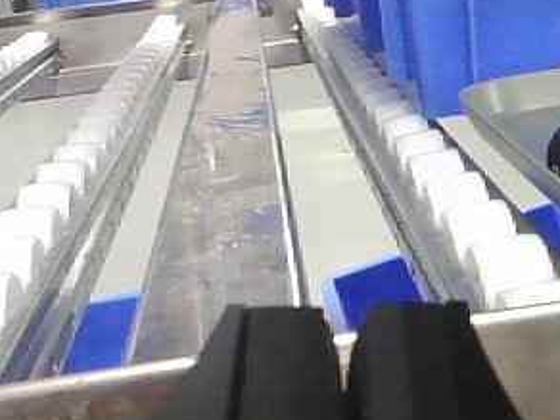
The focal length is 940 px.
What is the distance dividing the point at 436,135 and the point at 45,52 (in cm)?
70.1

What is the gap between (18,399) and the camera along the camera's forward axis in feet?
0.62

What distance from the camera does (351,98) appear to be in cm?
58.9

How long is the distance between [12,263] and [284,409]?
0.878 ft

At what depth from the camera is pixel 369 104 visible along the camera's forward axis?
0.52 meters

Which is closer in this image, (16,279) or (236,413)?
(236,413)

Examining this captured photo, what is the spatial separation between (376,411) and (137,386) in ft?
0.35

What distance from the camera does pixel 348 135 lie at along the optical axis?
60.5cm

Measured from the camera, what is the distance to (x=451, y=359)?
0.10 m

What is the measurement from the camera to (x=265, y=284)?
0.23 metres

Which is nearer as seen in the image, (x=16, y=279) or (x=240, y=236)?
(x=240, y=236)

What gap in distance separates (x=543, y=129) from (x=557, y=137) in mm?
98

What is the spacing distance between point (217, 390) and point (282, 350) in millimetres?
11

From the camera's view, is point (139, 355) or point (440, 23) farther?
point (440, 23)

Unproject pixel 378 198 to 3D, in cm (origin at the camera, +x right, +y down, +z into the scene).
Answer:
(4.9, -0.6, 46.2)

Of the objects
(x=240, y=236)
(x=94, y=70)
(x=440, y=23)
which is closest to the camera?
(x=240, y=236)

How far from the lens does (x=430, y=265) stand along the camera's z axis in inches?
13.50

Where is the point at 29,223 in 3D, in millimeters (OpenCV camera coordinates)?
(-99, 5, 384)

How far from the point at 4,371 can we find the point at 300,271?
96 mm

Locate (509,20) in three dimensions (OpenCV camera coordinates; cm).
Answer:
(10.6, -8.8, 42.7)

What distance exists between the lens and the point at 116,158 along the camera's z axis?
1.688ft

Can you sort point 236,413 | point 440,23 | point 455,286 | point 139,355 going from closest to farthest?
point 236,413, point 139,355, point 455,286, point 440,23

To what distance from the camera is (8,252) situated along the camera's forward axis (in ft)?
1.15
